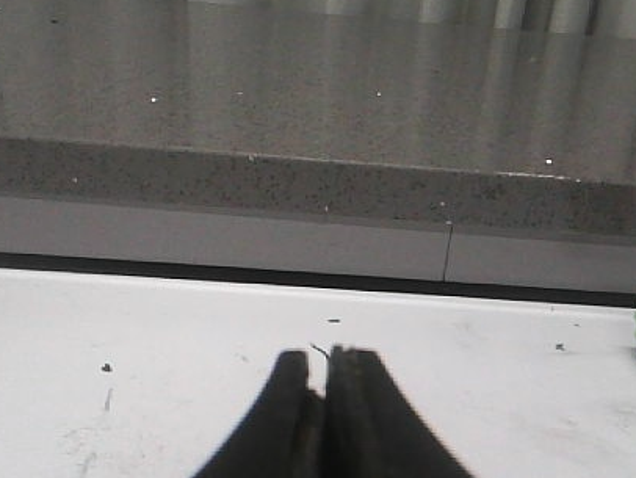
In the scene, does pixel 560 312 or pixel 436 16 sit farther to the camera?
pixel 436 16

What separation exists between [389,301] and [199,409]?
0.171 m

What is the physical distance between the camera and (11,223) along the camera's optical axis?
0.527m

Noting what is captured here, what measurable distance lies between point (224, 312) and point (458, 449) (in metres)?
0.179

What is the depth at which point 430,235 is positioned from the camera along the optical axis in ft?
1.732

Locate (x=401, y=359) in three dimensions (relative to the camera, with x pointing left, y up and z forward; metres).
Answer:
(-0.051, -0.073, 0.467)

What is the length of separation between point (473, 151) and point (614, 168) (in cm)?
9.7

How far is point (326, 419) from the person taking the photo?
11.1cm

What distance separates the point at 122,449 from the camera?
1.234 feet

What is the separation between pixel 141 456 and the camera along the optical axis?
14.67 inches

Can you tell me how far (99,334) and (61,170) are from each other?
116mm

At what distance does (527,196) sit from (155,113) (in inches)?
10.76

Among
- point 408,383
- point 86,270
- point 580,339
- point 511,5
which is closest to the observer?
point 408,383

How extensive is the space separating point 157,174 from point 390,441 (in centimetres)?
43.7

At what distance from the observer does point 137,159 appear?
50.1 centimetres

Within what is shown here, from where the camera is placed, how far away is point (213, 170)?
0.504 meters

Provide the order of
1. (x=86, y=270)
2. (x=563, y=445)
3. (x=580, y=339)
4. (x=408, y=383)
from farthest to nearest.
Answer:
(x=86, y=270), (x=580, y=339), (x=408, y=383), (x=563, y=445)

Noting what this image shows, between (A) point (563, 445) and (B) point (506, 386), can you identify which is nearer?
(A) point (563, 445)

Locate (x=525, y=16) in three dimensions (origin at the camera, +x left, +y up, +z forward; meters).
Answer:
(-0.299, 0.321, 1.103)

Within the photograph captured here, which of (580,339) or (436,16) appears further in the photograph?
(436,16)

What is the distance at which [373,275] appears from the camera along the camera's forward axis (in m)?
0.546

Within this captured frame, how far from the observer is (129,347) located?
45.6cm

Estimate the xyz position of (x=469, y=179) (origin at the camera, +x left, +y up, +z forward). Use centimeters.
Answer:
(-10.0, 3.9, 50.5)
